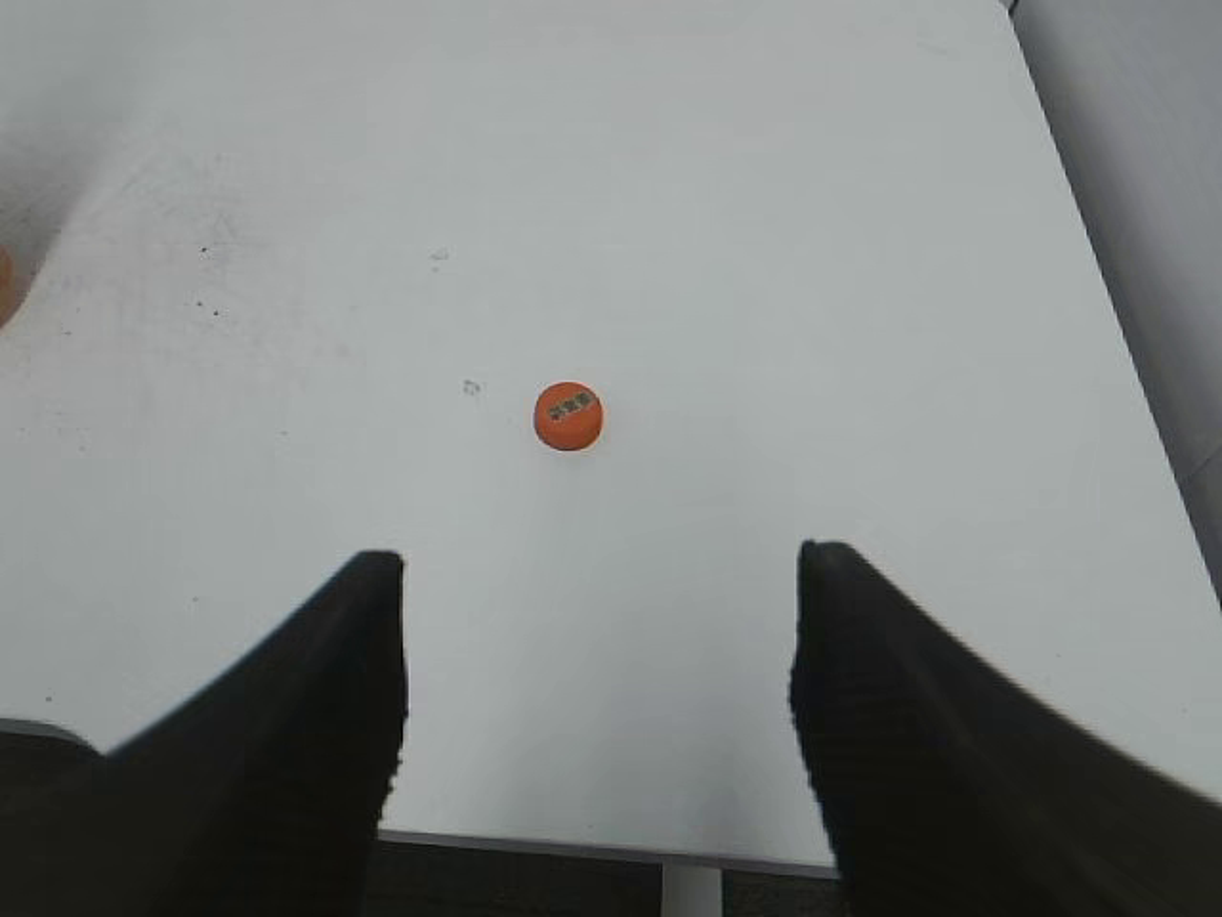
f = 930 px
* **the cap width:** 2.8 centimetres.
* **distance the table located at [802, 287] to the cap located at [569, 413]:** 14.9 centimetres.
